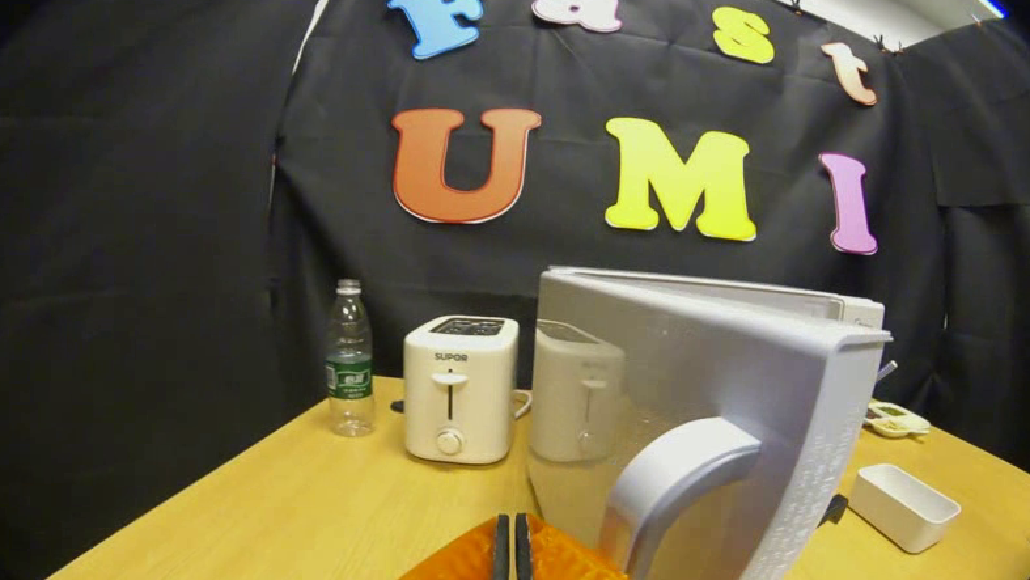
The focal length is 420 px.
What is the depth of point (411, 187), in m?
0.758
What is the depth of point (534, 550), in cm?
11.0
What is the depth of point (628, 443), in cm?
17.7
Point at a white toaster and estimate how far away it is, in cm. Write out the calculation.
Position in the image: (460, 346)
Edge pixels: (406, 385), (513, 392)
Size in the image = sqrt((513 - 406)^2 + (392 - 385)^2) = 107 px
Actual size: about 11.2 cm
Distance = focal length * actual size / size in the image = 420 * 11.2 / 107 = 44.0 cm
